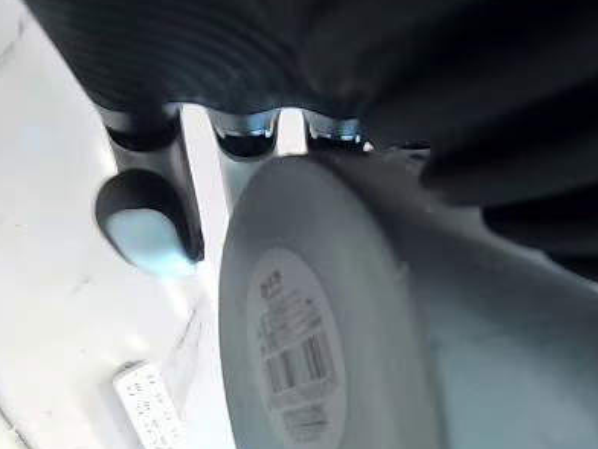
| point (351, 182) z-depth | 3 inches. |
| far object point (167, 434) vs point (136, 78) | Point (167, 434). |
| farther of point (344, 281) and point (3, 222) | Point (3, 222). |
